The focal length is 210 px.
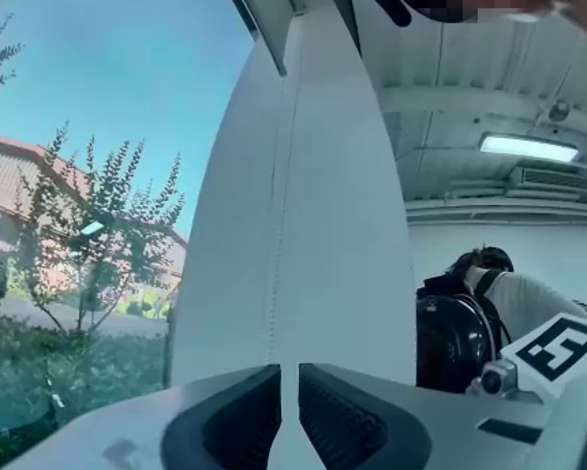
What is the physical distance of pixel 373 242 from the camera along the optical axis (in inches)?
9.61

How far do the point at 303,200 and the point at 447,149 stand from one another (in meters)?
2.279

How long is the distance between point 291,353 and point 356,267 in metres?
0.131

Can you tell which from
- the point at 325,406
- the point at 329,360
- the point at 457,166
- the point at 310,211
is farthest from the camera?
the point at 457,166

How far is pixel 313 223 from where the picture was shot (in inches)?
11.07

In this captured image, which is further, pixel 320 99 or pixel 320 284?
pixel 320 99

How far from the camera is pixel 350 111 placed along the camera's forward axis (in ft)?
1.134

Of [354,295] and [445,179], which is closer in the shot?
[354,295]

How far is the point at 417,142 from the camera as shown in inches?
70.81

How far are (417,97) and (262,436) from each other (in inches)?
74.86

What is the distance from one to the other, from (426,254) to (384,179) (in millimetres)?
2530

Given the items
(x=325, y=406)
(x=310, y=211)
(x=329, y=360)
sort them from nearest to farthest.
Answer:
1. (x=325, y=406)
2. (x=329, y=360)
3. (x=310, y=211)

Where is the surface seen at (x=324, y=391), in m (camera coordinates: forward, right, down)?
(0.070, 0.013, 0.063)

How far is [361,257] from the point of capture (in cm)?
24.2

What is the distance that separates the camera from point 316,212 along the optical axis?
28.6 cm

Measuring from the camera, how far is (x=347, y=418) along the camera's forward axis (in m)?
0.056

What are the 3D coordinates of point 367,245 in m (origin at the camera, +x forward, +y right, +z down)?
(0.245, 0.091, 0.011)

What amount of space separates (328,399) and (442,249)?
9.342 feet

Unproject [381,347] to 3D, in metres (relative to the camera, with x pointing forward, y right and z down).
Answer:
(0.194, 0.097, 0.119)

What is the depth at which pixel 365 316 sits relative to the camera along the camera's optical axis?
0.214 m

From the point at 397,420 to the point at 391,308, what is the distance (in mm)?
185

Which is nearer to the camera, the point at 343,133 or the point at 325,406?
the point at 325,406

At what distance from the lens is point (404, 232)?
0.237 meters
